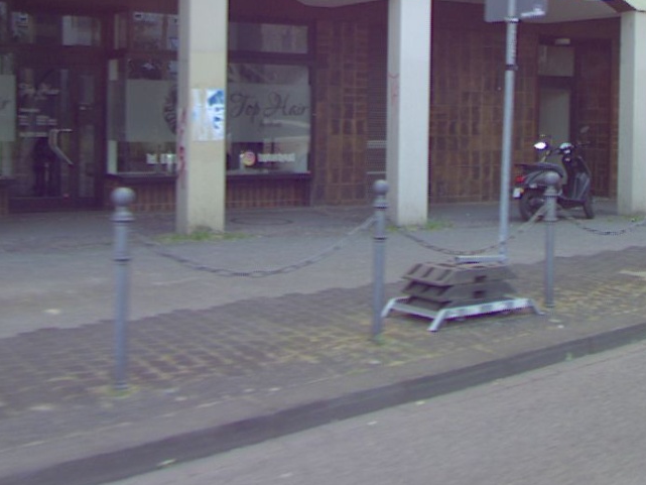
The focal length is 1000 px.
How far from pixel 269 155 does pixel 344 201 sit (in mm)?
1576

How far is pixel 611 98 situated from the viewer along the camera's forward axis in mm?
19184

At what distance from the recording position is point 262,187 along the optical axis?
15517mm

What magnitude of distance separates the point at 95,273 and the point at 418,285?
307 centimetres

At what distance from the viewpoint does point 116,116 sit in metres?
14.3

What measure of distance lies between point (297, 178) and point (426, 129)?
246cm

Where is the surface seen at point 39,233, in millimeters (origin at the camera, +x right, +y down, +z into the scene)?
(-3300, -92, 11463)

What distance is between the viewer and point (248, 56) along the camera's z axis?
14.7m

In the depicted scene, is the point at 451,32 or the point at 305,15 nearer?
the point at 305,15

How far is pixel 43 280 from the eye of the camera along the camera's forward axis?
8571mm

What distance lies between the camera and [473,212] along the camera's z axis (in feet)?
50.2

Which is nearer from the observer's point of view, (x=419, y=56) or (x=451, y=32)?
(x=419, y=56)

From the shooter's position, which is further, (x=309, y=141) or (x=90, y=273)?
(x=309, y=141)

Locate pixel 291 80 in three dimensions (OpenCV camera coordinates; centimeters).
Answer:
(-52, -251, 1594)

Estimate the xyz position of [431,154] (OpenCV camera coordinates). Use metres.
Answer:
(1.80, -1.43, 16.90)

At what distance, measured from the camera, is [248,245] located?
11059 mm

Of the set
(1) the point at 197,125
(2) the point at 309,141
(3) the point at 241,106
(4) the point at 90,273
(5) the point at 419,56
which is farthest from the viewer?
(2) the point at 309,141

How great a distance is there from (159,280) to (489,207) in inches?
331

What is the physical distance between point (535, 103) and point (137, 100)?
763cm

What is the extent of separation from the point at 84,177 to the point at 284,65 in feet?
12.4

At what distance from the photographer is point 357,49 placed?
15.9 metres

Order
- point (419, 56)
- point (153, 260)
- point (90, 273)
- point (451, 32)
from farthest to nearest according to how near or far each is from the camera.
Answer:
point (451, 32) > point (419, 56) > point (153, 260) > point (90, 273)

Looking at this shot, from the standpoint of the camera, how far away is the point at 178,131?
38.7ft
